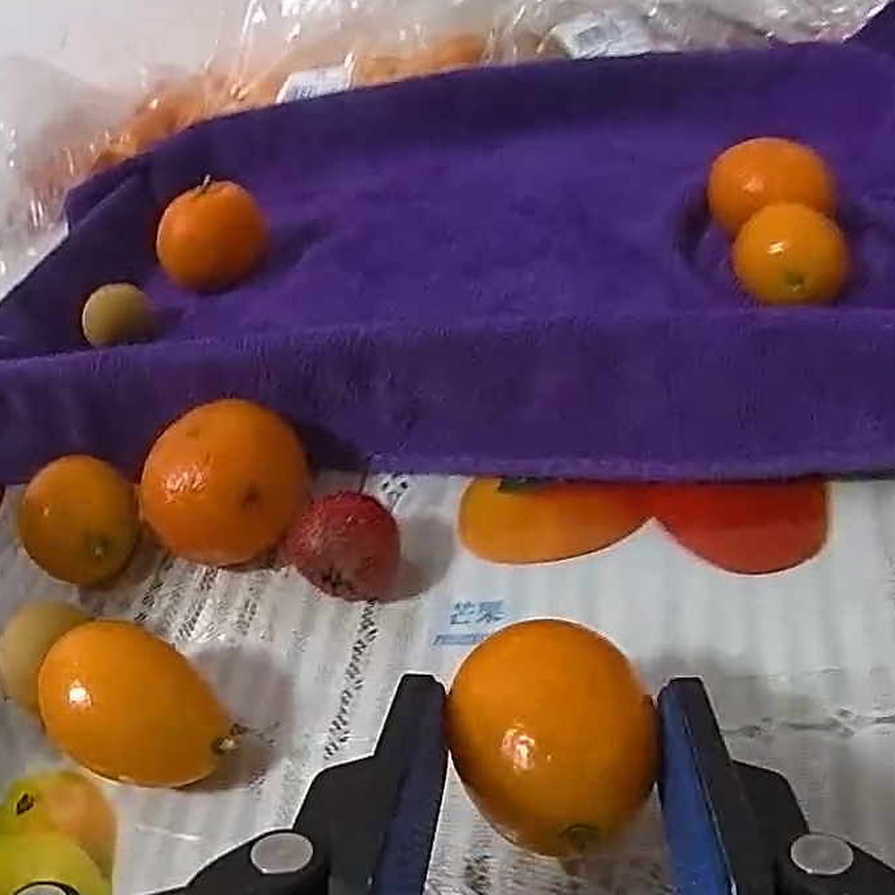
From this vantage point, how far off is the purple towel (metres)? approx. 0.25 m
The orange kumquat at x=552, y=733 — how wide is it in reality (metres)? approx. 0.03 m
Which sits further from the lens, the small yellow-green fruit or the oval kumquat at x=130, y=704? the small yellow-green fruit
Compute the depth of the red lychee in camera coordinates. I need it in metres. approx. 0.16 m
